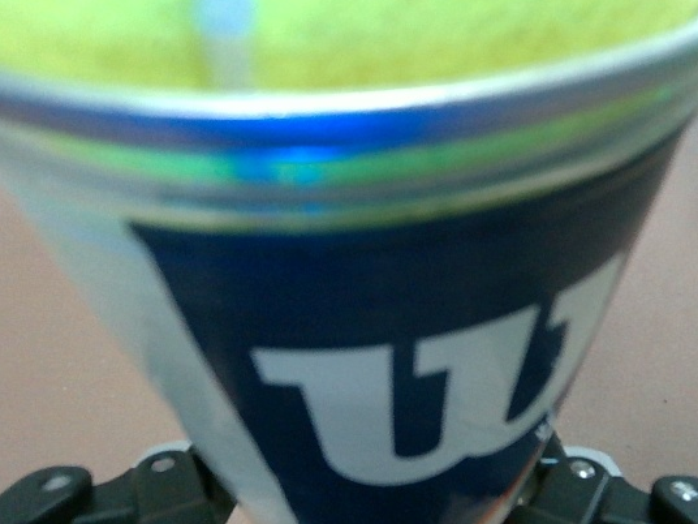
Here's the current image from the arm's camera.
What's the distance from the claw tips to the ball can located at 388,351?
12.2 cm.

